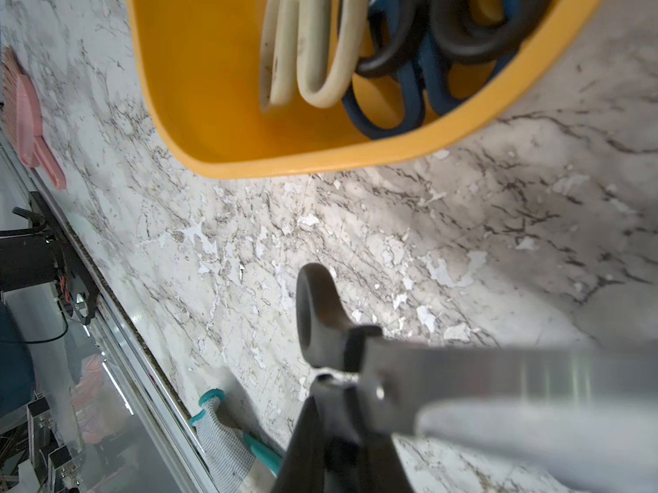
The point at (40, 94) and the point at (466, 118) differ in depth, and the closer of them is the point at (466, 118).
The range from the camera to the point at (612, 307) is 107 millimeters.
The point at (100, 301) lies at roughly 375 millimeters from the camera.
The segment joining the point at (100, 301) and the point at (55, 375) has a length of 333 millimeters.
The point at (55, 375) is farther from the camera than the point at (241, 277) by 338 millimeters.
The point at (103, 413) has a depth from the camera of 443 millimeters.
